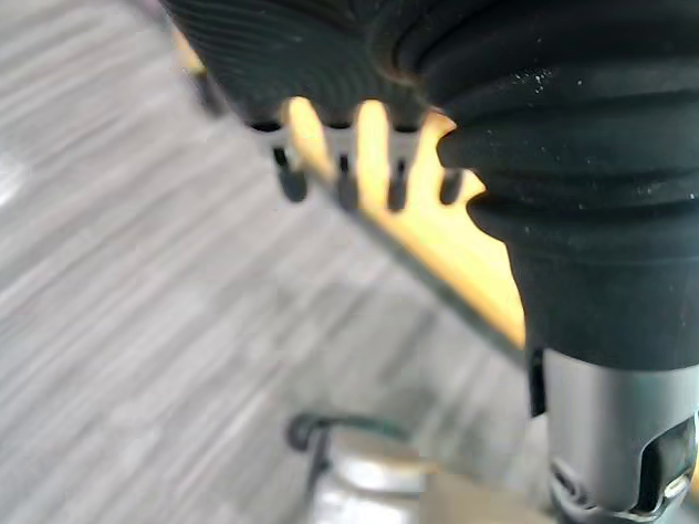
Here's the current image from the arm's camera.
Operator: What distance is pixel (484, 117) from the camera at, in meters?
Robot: Close to 0.063 meters.
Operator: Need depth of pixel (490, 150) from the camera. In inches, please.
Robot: About 2.5 inches from the camera.
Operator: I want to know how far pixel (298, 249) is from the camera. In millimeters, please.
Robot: 637 millimeters or so.
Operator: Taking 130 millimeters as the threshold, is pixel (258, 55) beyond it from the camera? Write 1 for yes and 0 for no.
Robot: 0
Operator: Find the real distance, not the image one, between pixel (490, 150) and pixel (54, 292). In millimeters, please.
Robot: 667 millimeters
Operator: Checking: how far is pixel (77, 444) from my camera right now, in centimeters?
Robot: Its depth is about 44.7 centimeters.
